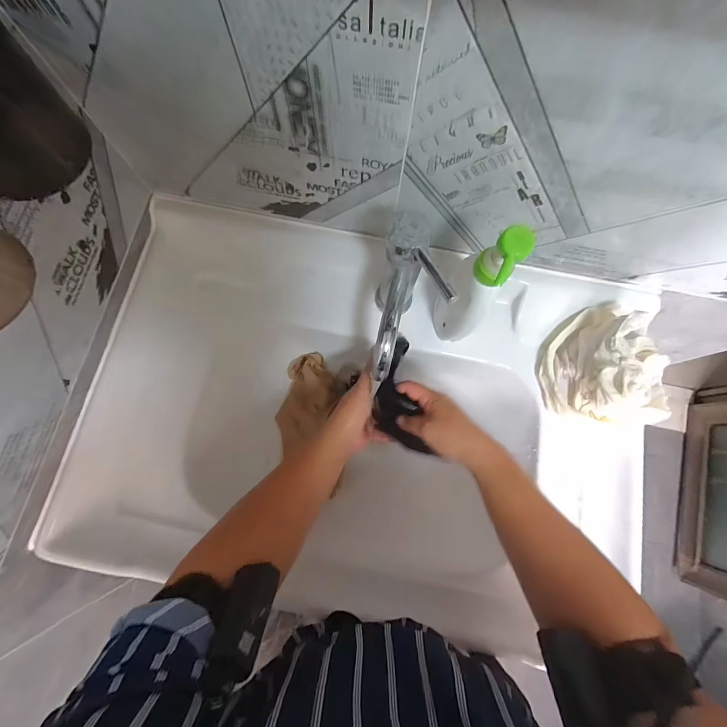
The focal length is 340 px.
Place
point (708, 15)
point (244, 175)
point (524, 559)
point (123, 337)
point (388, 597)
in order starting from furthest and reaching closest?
1. point (388, 597)
2. point (123, 337)
3. point (244, 175)
4. point (524, 559)
5. point (708, 15)

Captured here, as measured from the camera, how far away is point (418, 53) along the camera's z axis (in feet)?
0.809

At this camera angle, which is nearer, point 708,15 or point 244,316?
point 708,15

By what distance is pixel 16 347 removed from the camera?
33.8 cm

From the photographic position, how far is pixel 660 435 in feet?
4.519

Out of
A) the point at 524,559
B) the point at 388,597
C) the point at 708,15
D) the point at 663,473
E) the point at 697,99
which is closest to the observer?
the point at 708,15

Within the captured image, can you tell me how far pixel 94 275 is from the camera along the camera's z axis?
41.2cm

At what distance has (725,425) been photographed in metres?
1.180

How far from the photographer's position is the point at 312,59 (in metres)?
0.266

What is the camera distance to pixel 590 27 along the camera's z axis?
0.706 ft

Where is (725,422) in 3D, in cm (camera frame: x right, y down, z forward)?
(123.6, 20.0, 117.2)

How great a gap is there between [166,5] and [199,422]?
42.1 centimetres

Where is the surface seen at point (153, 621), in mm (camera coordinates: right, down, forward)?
(-147, 181, 240)

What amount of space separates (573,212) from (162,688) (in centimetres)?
51.7

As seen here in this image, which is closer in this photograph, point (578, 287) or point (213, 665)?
point (213, 665)

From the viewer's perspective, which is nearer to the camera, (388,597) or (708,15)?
(708,15)

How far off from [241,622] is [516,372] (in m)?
0.446

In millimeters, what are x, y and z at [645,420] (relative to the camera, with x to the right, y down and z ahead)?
(357, 72, 434)

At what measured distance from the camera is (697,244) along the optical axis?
1.223ft

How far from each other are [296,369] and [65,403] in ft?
0.960

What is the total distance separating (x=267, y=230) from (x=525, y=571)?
51.3 cm

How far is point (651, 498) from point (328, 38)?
5.686ft

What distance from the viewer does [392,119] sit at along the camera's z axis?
0.985ft
